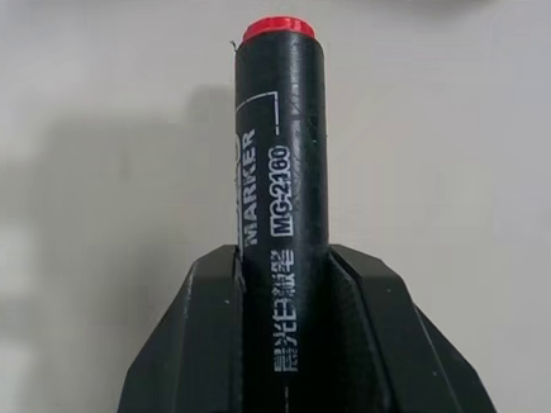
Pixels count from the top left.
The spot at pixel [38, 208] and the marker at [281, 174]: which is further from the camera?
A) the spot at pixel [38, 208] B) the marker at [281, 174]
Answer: A
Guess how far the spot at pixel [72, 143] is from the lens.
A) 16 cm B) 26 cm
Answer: A
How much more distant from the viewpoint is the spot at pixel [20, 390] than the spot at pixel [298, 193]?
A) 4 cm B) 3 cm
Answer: A
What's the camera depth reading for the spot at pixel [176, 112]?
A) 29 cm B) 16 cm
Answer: B
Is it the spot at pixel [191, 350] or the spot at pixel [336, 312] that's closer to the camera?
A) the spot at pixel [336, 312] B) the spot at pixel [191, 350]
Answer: B
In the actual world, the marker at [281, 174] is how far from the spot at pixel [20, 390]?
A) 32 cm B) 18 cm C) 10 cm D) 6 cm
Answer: C
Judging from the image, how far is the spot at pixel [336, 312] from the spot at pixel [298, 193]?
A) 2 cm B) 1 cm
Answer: A
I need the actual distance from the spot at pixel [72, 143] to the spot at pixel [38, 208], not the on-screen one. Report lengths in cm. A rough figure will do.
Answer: 2 cm
